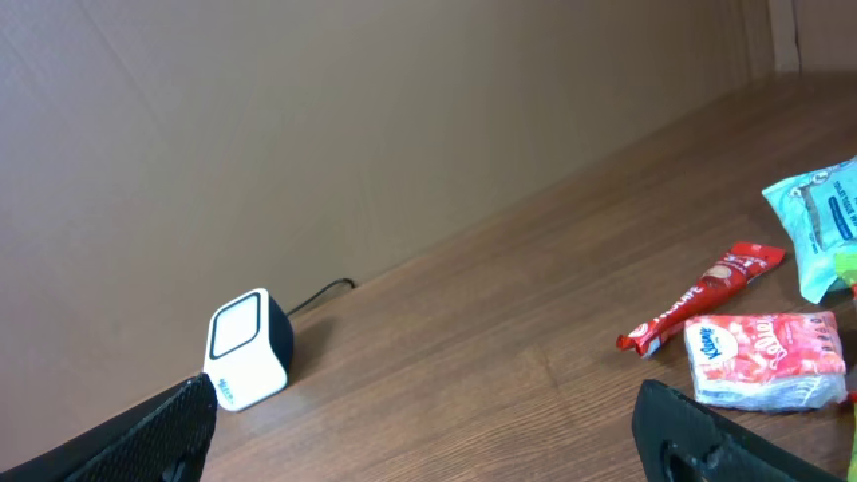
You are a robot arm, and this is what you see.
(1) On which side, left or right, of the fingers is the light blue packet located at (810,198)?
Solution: Looks like right.
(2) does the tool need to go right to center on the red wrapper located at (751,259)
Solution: Yes.
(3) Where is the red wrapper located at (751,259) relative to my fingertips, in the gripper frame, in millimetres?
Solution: The hand-frame displacement from the fingertips to the red wrapper located at (751,259) is 251 millimetres to the right, 81 millimetres down and 226 millimetres forward.
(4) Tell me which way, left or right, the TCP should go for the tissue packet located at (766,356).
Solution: I'd say right.
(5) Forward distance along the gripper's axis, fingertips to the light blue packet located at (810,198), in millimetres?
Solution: 240 millimetres or so.
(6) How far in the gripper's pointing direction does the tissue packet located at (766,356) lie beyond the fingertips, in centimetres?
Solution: Still 12.0 centimetres.
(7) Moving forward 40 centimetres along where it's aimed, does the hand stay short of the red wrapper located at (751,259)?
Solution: No.
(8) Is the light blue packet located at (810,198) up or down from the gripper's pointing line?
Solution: You'd move down.
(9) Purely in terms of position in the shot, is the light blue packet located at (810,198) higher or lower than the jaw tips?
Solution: In the shot, the light blue packet located at (810,198) appears higher than the jaw tips.
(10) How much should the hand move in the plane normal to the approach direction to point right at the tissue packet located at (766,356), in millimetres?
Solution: The gripper should go 189 millimetres to the right and 87 millimetres down.
